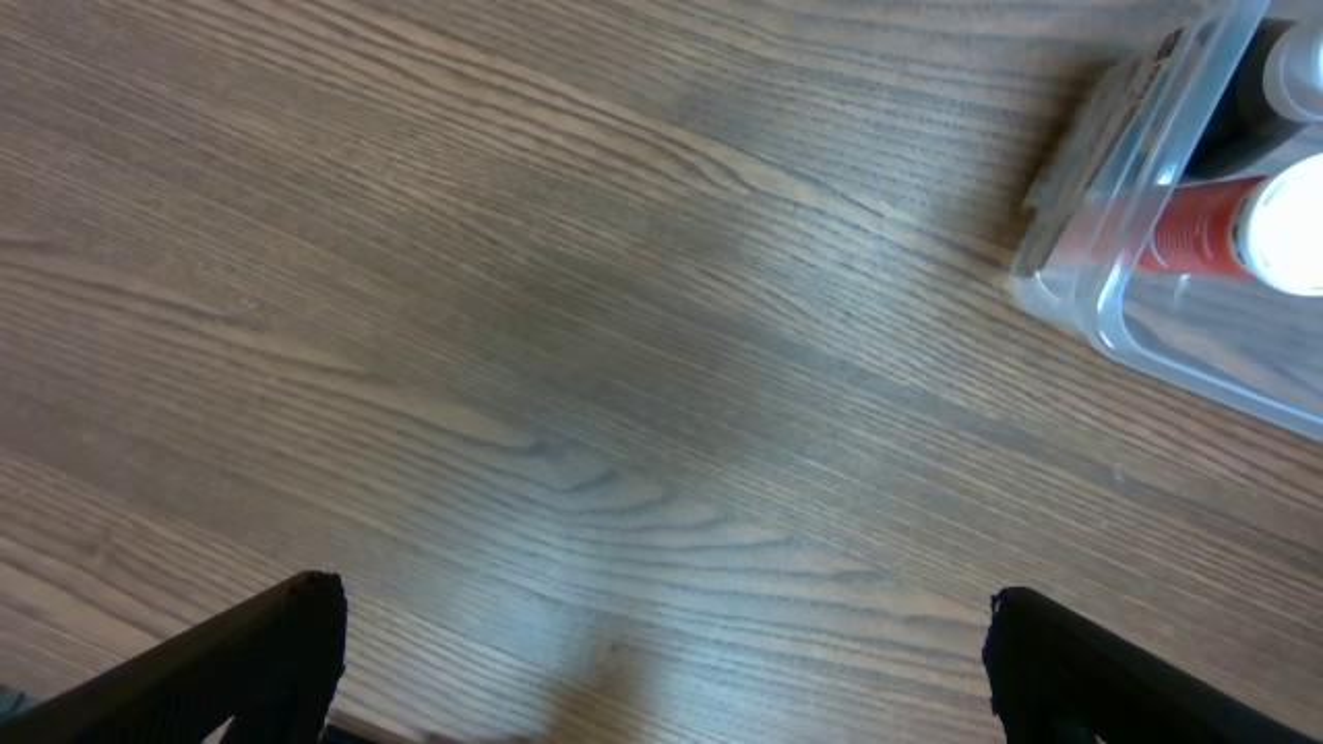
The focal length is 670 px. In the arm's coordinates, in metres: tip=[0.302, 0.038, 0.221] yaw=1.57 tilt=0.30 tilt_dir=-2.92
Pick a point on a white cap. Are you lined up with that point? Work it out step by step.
White cap: pixel (1278, 246)
Where the gripper would land: (695, 365)
Offset right in the picture ≈ 0.146 m
Offset up in the picture ≈ 0.054 m
Picture right, in the arm's axes = (cos(yaw), sin(yaw)) = (cos(1.57), sin(1.57)) = (0.001, 1.000)
Picture up, in the arm's axes = (-sin(yaw), cos(yaw)) = (-1.000, 0.001)
Move = offset right · picture right + offset up · picture up = 0.146 · (0.001, 1.000) + 0.054 · (-1.000, 0.001) = (-0.054, 0.146) m
Target = tip + move = (0.302, 0.038) + (-0.054, 0.146) = (0.248, 0.184) m
Distance to move = √((-0.054)² + 0.146²) = 0.156 m
Lined up (within 0.02 m)? 0.156 ≥ 0.02, so no
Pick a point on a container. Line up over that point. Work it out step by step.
Container: pixel (1220, 333)
Where the gripper would land: (695, 365)
Offset right in the picture ≈ 0.236 m
Offset up in the picture ≈ 0.019 m
Picture right, in the arm's axes = (cos(yaw), sin(yaw)) = (cos(1.57), sin(1.57)) = (0.001, 1.000)
Picture up, in the arm's axes = (-sin(yaw), cos(yaw)) = (-1.000, 0.001)
Move = offset right · picture right + offset up · picture up = 0.236 · (0.001, 1.000) + 0.019 · (-1.000, 0.001) = (-0.019, 0.236) m
Target = tip + move = (0.302, 0.038) + (-0.019, 0.236) = (0.283, 0.274) m
Distance to move = √((-0.019)² + 0.236²) = 0.237 m
Lined up before moving (within 0.02 m)? 0.237 ≥ 0.02, so no
